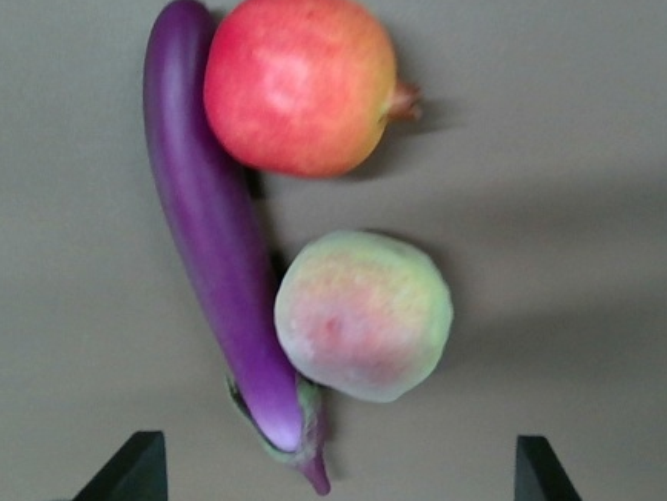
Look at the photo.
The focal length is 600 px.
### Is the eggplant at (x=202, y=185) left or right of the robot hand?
I'm going with left.

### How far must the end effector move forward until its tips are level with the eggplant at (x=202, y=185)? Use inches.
The eggplant at (x=202, y=185): 4.3 inches.

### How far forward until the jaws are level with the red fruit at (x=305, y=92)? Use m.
Roughly 0.065 metres.

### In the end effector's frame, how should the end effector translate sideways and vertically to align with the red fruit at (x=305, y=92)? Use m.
Move 0.018 metres left and 0.104 metres up.

